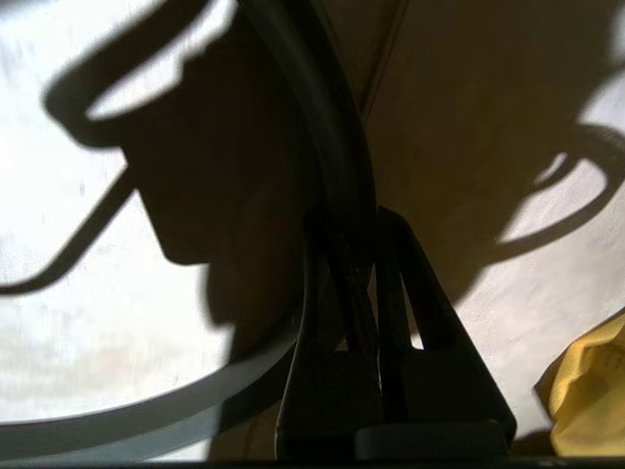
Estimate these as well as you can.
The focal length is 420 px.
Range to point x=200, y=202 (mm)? 120
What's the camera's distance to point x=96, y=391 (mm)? 183
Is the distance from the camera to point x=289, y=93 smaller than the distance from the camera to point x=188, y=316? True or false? true
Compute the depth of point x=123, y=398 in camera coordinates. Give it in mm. 184
